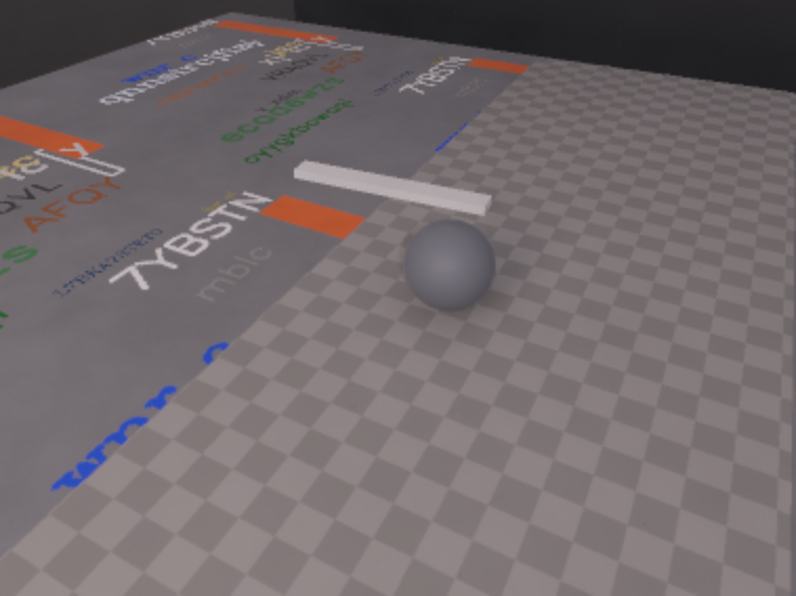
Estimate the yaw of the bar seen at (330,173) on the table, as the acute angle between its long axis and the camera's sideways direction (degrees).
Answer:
22 deg
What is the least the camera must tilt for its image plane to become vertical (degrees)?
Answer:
38 deg
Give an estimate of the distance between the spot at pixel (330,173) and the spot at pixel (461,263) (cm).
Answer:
14.9 centimeters
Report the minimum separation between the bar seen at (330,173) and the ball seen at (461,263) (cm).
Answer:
6.1 centimeters
